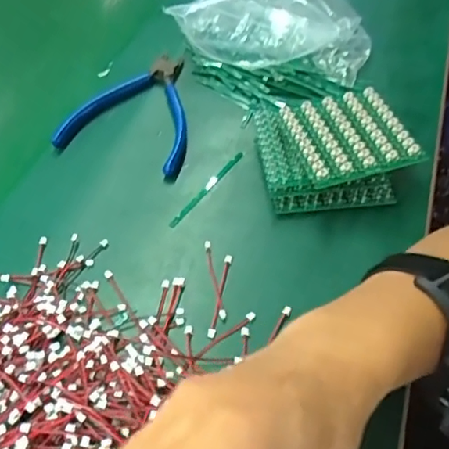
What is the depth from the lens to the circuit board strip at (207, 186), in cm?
39.8
